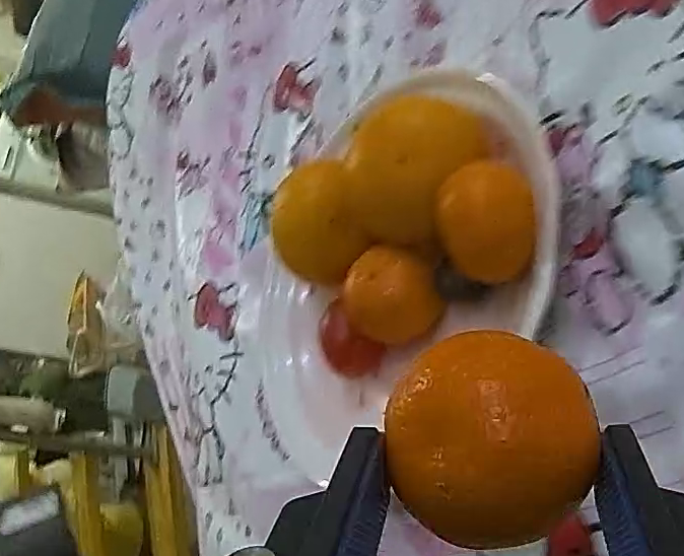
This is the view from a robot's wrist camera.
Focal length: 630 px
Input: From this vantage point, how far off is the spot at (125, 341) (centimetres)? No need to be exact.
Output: It's about 211 centimetres away.
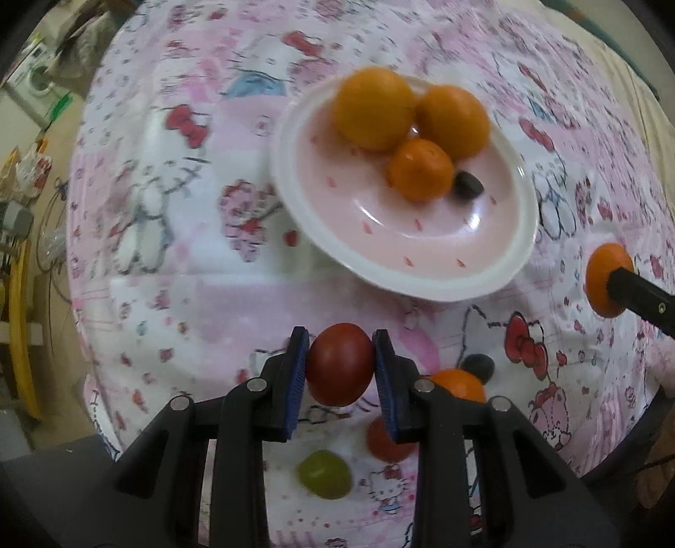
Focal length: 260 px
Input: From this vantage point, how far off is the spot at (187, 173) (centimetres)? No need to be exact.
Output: It's about 14 centimetres away.
